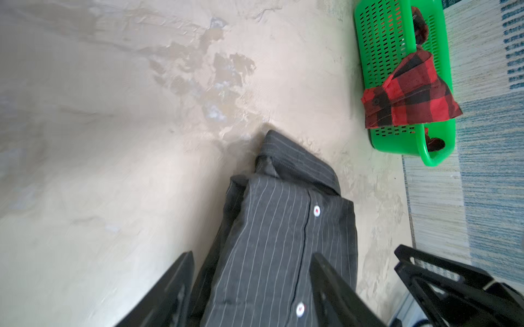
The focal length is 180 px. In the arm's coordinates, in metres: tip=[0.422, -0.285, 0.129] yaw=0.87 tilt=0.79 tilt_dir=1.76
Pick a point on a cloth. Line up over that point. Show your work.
Cloth: at (252, 287)
Spot straight below the gripper: (190, 223)
Gap right in the image ~ 0.045 m
Gap up in the image ~ -0.051 m
Image right, in the arm's axes = (cos(yaw), sin(yaw)) = (cos(0.87), sin(0.87)) = (0.645, 0.764)
Image up, in the arm's axes = (-sin(yaw), cos(yaw)) = (-0.764, 0.645)
Move = gap right * image right + gap up * image up = 0.045 * (0.645, 0.764) + (-0.051) * (-0.764, 0.645) = (0.068, 0.001) m
Goal = tip + move = (0.422, -0.285) + (0.068, 0.001) = (0.490, -0.284) m
Distance to move = sqrt(0.068**2 + 0.001**2) = 0.068 m
Lined up before the move (within 0.02 m)? 0.068 >= 0.02, so no
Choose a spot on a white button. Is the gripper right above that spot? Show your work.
White button: at (301, 308)
Spot straight below the gripper: (190, 223)
Gap right in the image ~ 0.112 m
Gap up in the image ~ -0.091 m
Image right, in the arm's axes = (cos(yaw), sin(yaw)) = (cos(0.87), sin(0.87)) = (0.645, 0.764)
Image up, in the arm's axes = (-sin(yaw), cos(yaw)) = (-0.764, 0.645)
Move = gap right * image right + gap up * image up = 0.112 * (0.645, 0.764) + (-0.091) * (-0.764, 0.645) = (0.142, 0.027) m
Goal = tip + move = (0.422, -0.285) + (0.142, 0.027) = (0.564, -0.258) m
Distance to move = sqrt(0.142**2 + 0.027**2) = 0.145 m
Lined up (within 0.02 m)? 0.145 >= 0.02, so no
